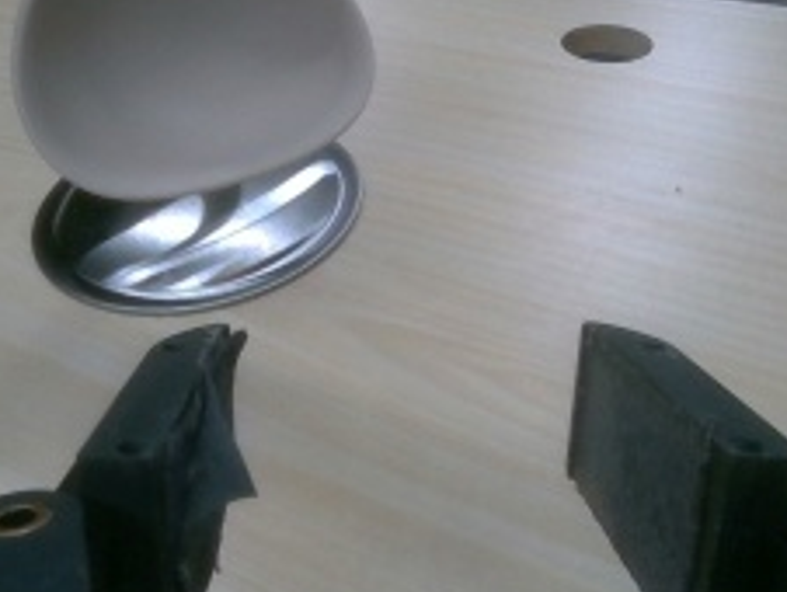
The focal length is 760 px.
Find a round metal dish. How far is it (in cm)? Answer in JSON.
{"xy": [200, 228], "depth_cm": 32.5}
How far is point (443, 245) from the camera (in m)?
0.31
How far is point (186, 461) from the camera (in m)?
0.08
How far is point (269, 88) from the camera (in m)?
0.20
